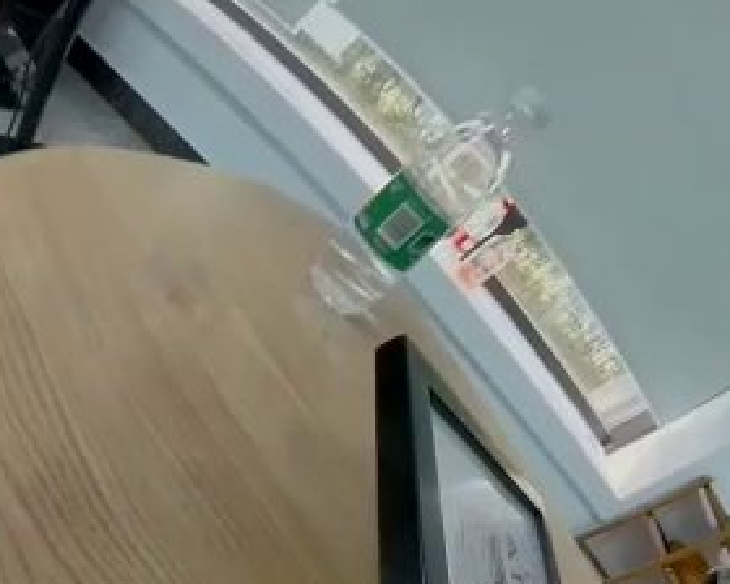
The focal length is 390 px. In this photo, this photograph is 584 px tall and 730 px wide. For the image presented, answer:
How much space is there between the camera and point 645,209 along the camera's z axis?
1079mm

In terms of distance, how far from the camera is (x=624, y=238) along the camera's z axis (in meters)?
1.118

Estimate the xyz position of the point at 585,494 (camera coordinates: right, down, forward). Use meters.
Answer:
(0.802, 0.692, 1.153)

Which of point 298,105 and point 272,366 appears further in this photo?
point 298,105

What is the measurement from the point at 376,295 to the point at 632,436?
1.589 metres

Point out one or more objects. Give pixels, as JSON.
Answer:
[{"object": "clear plastic bottle", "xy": [441, 209]}]

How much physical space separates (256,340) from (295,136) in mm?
1010

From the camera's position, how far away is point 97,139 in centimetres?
116.3

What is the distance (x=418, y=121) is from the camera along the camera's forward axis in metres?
1.345

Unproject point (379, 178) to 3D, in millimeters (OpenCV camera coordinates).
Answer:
(40, -346, 1252)

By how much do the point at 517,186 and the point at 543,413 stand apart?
2.339 ft

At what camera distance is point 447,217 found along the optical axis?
0.322m

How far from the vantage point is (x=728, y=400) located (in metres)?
1.109

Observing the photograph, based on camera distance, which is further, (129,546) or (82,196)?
(82,196)

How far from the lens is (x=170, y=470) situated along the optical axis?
164mm

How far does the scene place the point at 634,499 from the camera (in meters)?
1.106

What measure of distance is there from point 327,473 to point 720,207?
4.619 ft

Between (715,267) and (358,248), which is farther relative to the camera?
(715,267)
